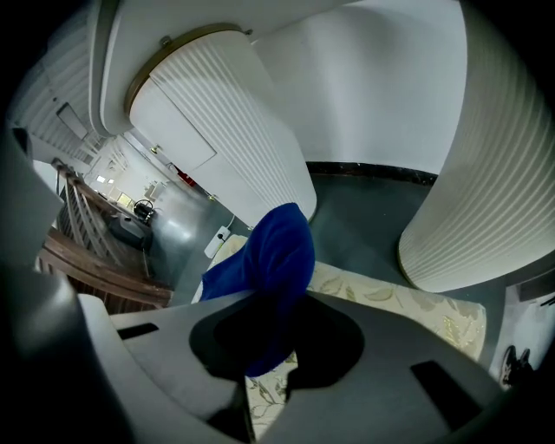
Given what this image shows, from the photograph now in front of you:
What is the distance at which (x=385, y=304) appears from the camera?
75mm

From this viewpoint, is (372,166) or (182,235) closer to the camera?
(372,166)

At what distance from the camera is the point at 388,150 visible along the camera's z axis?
1.446 ft

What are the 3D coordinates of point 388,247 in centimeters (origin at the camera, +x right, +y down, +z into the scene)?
(44.2, 10.1, 43.0)

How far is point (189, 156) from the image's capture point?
265mm

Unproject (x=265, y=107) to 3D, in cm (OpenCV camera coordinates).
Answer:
(-3.1, -27.8, 25.5)

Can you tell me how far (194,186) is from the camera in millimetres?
1665

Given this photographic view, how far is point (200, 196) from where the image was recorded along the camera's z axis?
4.496 ft

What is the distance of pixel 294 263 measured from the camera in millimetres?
99

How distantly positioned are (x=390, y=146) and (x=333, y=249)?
1.720 ft

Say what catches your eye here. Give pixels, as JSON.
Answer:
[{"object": "blue cloth", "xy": [278, 251]}, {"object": "seat", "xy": [391, 303]}]

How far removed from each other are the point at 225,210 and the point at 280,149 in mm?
790

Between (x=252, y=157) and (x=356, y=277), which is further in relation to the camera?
(x=252, y=157)

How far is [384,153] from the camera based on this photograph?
1.506ft

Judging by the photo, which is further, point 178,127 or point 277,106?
point 277,106

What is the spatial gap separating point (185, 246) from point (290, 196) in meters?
1.088

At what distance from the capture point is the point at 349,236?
52.7cm

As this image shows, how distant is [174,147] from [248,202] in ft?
0.853
